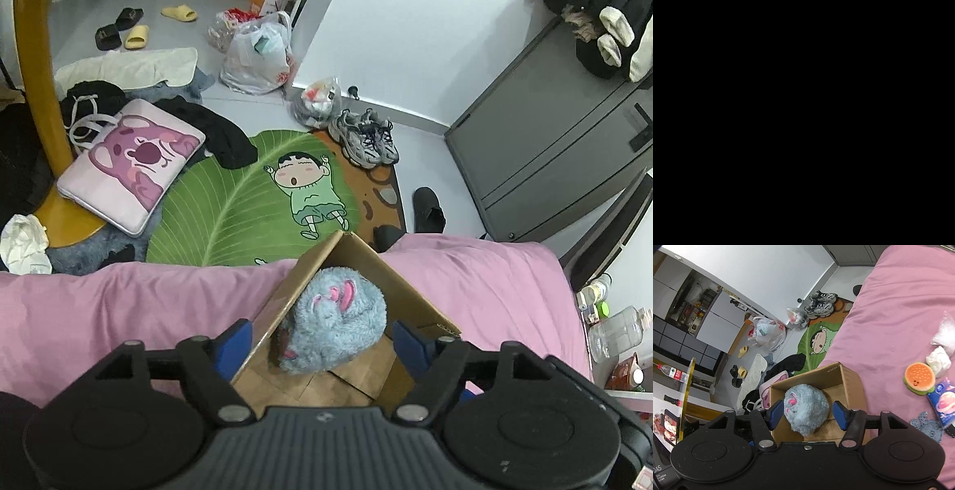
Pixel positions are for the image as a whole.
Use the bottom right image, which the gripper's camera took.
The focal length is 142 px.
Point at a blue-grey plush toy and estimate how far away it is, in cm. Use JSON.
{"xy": [809, 411], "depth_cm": 23.3}
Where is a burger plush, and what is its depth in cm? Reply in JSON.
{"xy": [920, 378], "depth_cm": 16.7}
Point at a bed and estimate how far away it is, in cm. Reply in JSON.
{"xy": [889, 307], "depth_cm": 25.4}
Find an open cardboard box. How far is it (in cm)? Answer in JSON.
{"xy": [849, 377], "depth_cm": 20.6}
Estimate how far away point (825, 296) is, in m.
0.98
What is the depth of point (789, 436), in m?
0.26
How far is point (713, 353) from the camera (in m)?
2.28
